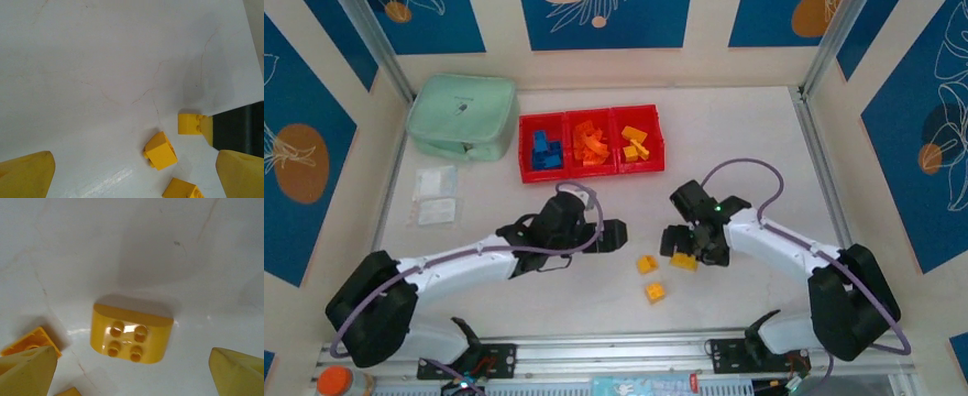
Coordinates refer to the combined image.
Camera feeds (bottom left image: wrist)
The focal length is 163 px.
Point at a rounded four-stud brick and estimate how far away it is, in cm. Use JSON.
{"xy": [132, 334], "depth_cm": 11.2}
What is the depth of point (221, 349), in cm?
8.6
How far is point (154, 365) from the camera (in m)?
0.14
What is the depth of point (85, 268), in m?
0.12
